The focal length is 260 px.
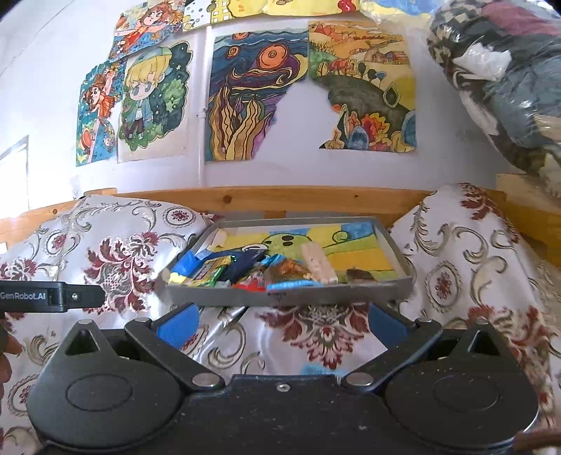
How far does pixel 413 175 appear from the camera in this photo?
573mm

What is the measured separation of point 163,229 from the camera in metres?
0.47

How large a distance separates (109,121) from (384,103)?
0.82 meters

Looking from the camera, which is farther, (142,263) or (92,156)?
(92,156)

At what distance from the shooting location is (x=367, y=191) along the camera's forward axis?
1.756 ft

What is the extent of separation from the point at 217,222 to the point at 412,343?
54.8 centimetres

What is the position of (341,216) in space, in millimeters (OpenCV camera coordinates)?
(125, -53, 556)

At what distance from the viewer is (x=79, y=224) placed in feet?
1.31

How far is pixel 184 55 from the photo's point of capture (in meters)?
0.57

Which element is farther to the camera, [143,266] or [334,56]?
[334,56]

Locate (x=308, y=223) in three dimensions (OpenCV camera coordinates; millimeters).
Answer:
(53, -36, 565)

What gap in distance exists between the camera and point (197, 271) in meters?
0.42

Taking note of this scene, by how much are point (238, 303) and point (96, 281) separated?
249 millimetres

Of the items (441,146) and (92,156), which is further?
(92,156)

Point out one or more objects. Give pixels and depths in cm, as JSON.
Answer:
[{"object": "amber cellophane sweet", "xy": [288, 271], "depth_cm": 34.2}, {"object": "pine rail", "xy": [281, 200], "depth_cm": 57.0}, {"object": "pale bar", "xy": [317, 264], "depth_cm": 38.4}, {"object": "snacks", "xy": [252, 271], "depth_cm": 35.9}]

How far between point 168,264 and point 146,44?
0.71m

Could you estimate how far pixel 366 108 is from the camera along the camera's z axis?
55.1 centimetres

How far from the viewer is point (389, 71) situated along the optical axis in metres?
0.51
